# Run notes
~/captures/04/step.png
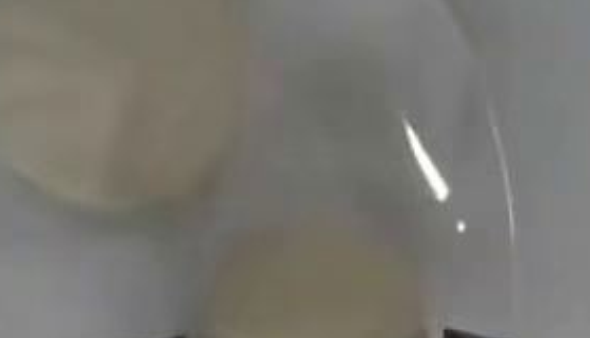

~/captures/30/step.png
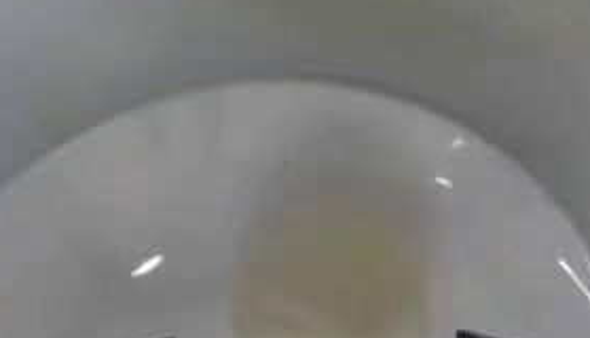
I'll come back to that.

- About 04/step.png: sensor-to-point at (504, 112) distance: 27.3 centimetres
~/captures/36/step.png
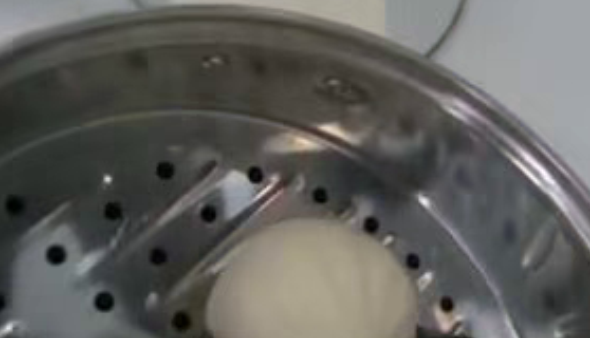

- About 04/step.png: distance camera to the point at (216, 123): 22.6 centimetres
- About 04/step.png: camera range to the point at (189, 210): 22.4 centimetres
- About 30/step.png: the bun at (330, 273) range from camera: 27.8 centimetres
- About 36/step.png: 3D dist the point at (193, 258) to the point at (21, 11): 23.4 centimetres
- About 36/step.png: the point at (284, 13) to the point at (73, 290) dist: 11.8 centimetres
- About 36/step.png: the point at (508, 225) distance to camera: 25.3 centimetres
